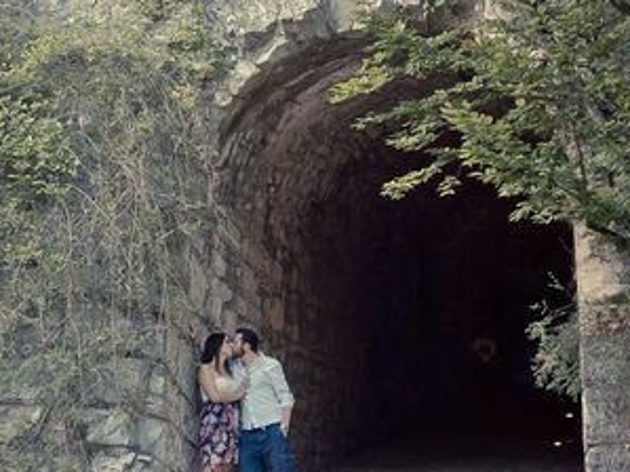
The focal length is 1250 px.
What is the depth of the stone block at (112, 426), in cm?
650.0
